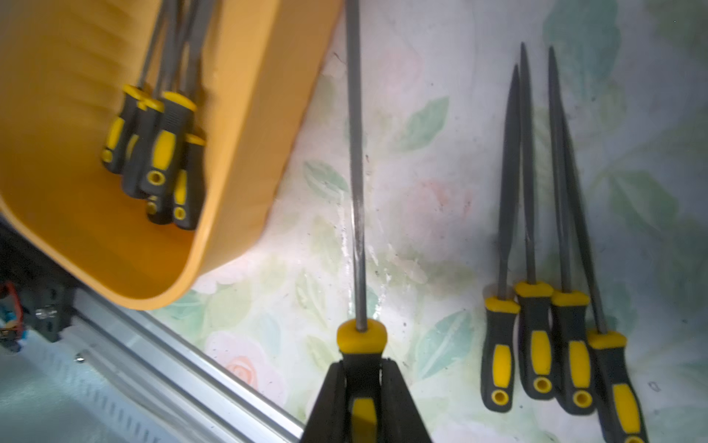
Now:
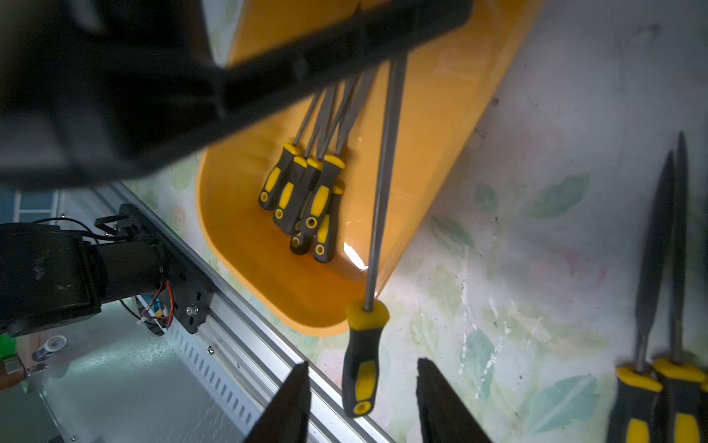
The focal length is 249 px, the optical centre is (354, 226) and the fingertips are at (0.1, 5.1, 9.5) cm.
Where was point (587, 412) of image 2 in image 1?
[465, 347]
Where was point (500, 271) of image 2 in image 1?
[375, 215]
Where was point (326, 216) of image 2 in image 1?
[181, 171]
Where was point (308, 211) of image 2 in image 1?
[148, 163]
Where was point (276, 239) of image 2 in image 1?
[133, 209]
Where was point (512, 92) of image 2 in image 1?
[369, 10]
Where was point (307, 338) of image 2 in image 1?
[191, 323]
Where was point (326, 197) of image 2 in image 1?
[172, 145]
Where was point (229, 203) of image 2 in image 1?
[48, 164]
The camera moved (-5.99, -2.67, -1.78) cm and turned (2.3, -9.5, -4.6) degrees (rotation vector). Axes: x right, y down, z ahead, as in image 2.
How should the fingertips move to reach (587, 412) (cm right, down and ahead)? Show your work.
Same point in image 1: (465, 347)
Lens distortion: small
With the camera's turn undone = (465, 347) rotated by (-2.3, 9.5, 4.6) degrees = (510, 383)
Disparity in x = 510 − 587 = -77 px
Pixels from centre = 510 − 354 = 156 px
Depth = (focal length × move right − pixels from centre × move ahead) / disparity = (249 × (-5.99) − 156 × (-1.78)) / (-77) = (-1491.51 − (-277.68)) / (-77) = -1213.83 / (-77) = 15.8 cm
Right of the camera ≈ 14.9 cm
Down from the camera ≈ 11.1 cm
From the fingertips = (right, down, depth) − fingertips = (14.9, 11.1, 15.8) − (0.1, 5.1, 9.5) = (14.8, 6.0, 6.3) cm
If I closed now, would that point be between the fingertips? no
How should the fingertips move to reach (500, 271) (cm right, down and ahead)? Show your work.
Same point in image 1: (375, 215)
Lens distortion: small
With the camera's turn undone = (375, 215) rotated by (-2.3, 9.5, 4.6) degrees = (418, 228)
Disparity in x = 418 − 500 = -82 px
Pixels from centre = 418 − 354 = 64 px
Depth = (focal length × move right − pixels from centre × move ahead) / disparity = (249 × (-5.99) − 64 × (-1.78)) / (-82) = (-1491.51 − (-113.92)) / (-82) = -1377.59 / (-82) = 16.8 cm
Right of the camera ≈ 9.8 cm
Down from the camera ≈ 2.8 cm
From the fingertips = (right, down, depth) − fingertips = (9.8, 2.8, 16.8) − (0.1, 5.1, 9.5) = (9.7, -2.3, 7.3) cm
If I closed now, would that point be between the fingertips? no
